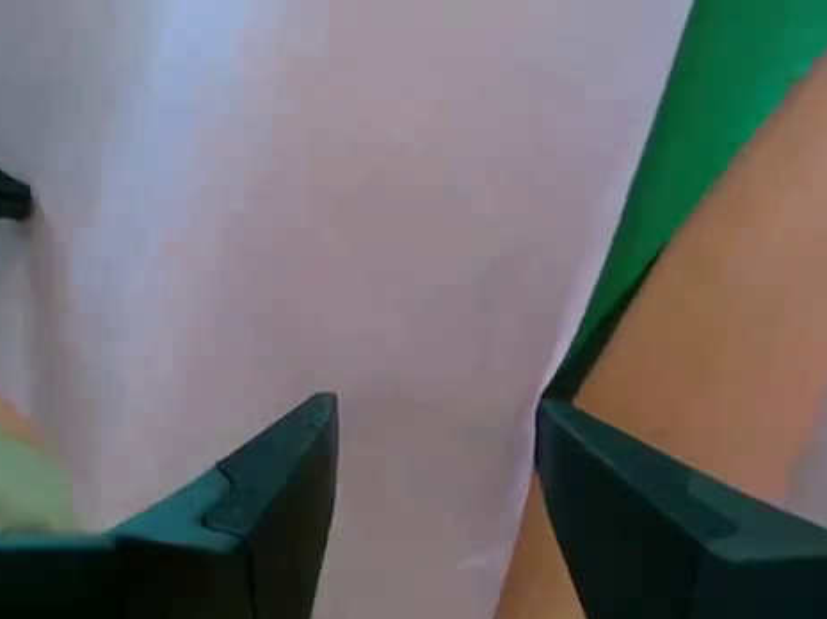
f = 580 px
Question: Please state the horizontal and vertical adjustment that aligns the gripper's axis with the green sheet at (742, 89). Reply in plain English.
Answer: Shift 1.9 inches right and 2.3 inches up.

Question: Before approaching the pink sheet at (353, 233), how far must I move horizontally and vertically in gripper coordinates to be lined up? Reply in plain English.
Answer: Move the gripper 0.7 inches left and 1.1 inches up.

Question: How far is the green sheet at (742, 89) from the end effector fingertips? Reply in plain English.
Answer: My estimate: 3.0 inches.

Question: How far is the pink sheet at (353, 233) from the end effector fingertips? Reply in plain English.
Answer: My estimate: 1.9 inches.

